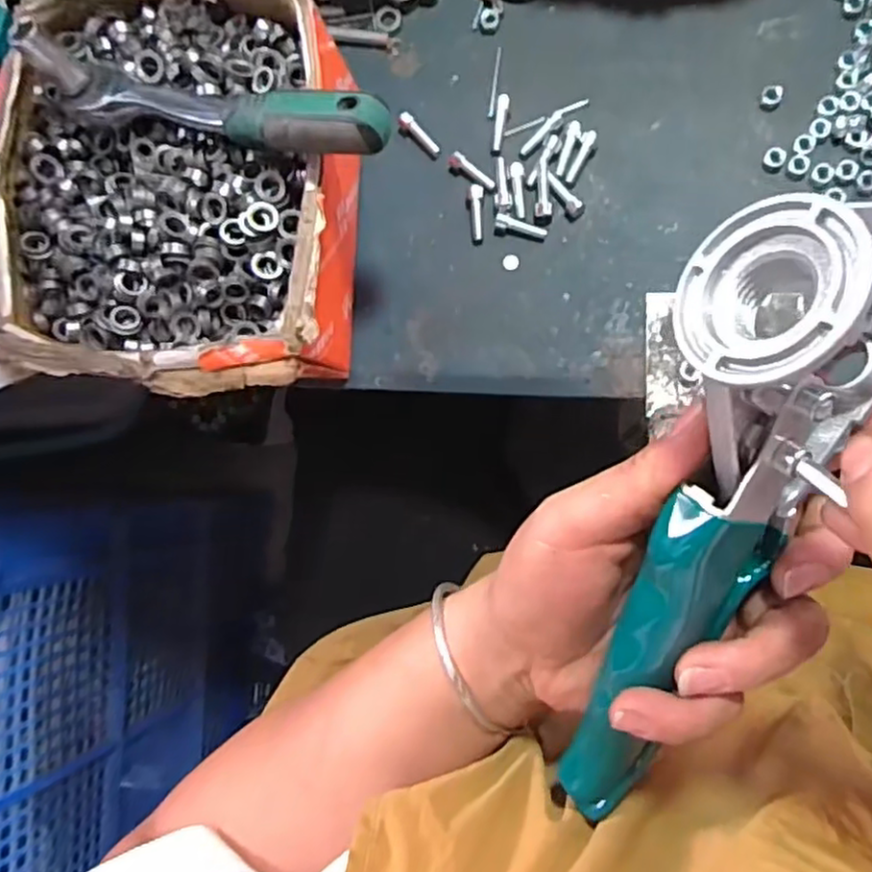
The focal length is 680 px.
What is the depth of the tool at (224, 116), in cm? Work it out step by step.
Opposite edges: (11, 46), (390, 121)
Real size parallel to the image plane: about 15.2 cm
Size in the image = sqrt((390 - 11)^2 + (121 - 46)^2) = 386 px
Distance from the camera = focal length * real size / size in the image = 680 * 15.2 / 386 = 26.8 cm
